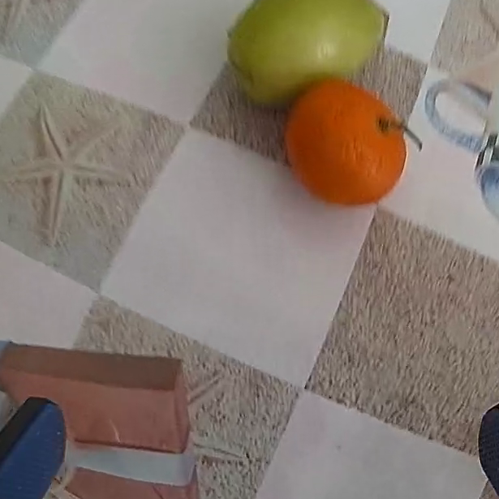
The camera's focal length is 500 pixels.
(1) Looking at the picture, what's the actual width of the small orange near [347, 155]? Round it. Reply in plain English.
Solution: About 3 centimetres across.
